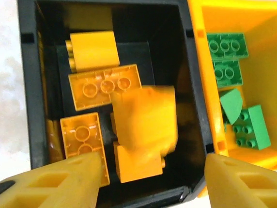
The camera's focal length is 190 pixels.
> need to line the fingers up with the black bin at (29, 73), which way, left or right?
left
> How far forward along the approach axis does the black bin at (29, 73) sit relative to the gripper's fingertips?
3.6 cm
> I'm the arm. In my wrist camera, how far is the black bin at (29, 73) above or below where I'm pointing?
up by 3.4 cm
> Is the blurry yellow brick at (145, 120) beyond where the jaws end up after a 12 cm advance along their pointing direction? True or false?
false
> How far left or right should I steer the arm to line up with the blurry yellow brick at (145, 120)?
left by 0.6 cm
